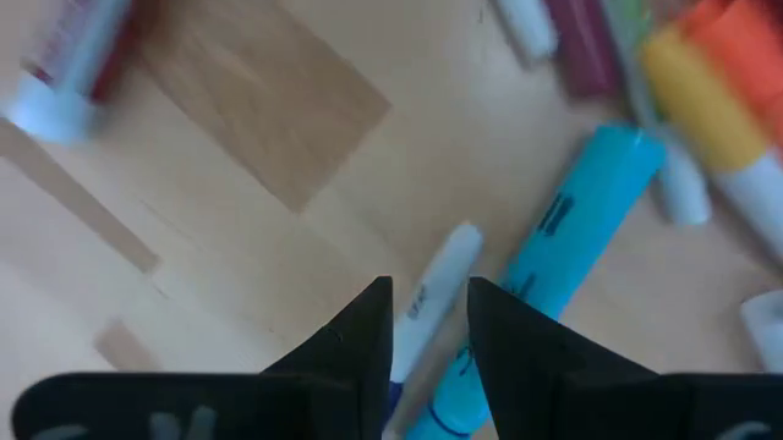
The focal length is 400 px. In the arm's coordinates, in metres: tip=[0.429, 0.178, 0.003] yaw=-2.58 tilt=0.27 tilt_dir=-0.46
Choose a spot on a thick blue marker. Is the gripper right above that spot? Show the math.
Thick blue marker: pixel (575, 231)
Going straight down, the gripper lands at: (432, 283)
Gap right in the image ≈ 0.037 m
Gap up in the image ≈ 0.017 m
Image right, in the arm's axes = (cos(yaw), sin(yaw)) = (cos(-2.58), sin(-2.58)) = (-0.846, -0.533)
Image up, in the arm's axes = (-sin(yaw), cos(yaw)) = (0.533, -0.846)
Move = gap right × image right + gap up × image up = 0.037 × (-0.846, -0.533) + 0.017 × (0.533, -0.846) = (-0.022, -0.034) m
New position = tip + move = (0.429, 0.178) + (-0.022, -0.034) = (0.407, 0.144) m
Distance to move = √((-0.022)² + (-0.034)²) = 0.040 m
Lined up (within 0.02 m)? 0.040 ≥ 0.02, so no
